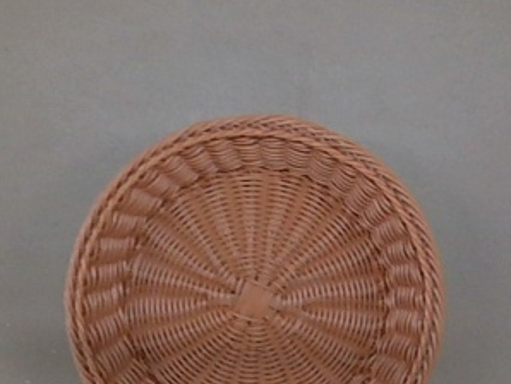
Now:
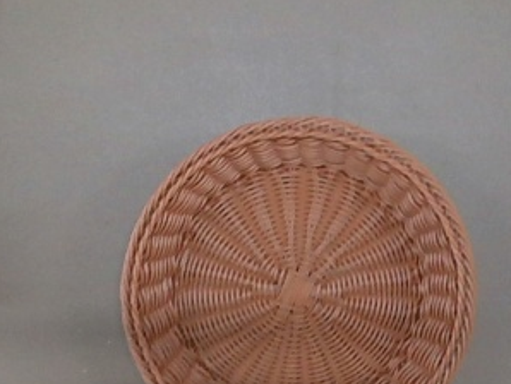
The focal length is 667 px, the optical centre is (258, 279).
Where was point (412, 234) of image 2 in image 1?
[378, 243]
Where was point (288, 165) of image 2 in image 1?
[249, 167]
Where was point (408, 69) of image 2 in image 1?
[378, 71]
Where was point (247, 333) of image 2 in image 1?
[202, 345]
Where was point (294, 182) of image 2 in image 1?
[254, 185]
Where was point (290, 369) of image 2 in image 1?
out of view
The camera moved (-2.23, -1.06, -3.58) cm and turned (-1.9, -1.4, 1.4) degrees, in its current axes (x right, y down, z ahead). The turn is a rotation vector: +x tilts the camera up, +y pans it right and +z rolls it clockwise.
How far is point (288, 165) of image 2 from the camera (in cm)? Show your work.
Match in image 1: (249, 167)
Lens distortion: small
With the camera's turn undone = (249, 167) rotated by (1.9, 1.4, -1.4) degrees = (262, 144)
Parallax in x = 262 − 288 = -26 px
Pixels from centre = 262 − 258 = 4 px
Depth = (focal length × move right − pixels from centre × move ahead) / parallax = (667 × (-2.23) − 4 × (-3.58)) / (-26) = (-1487.41 − (-14.32)) / (-26) = -1473.09 / (-26) = 56.7 cm
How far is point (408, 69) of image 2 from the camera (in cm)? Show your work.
Match in image 1: (378, 71)
Lens distortion: small
With the camera's turn undone = (378, 71) rotated by (1.9, 1.4, -1.4) degrees = (391, 42)
Parallax in y = 42 − 69 = -27 px
Pixels from centre = 42 − 279 = -237 px
Depth = (focal length × move down − pixels from centre × move ahead) / parallax = (667 × (-1.06) − (-237) × (-3.58)) / (-27) = (-707.02 − 848.46) / (-27) = -1555.48 / (-27) = 57.6 cm
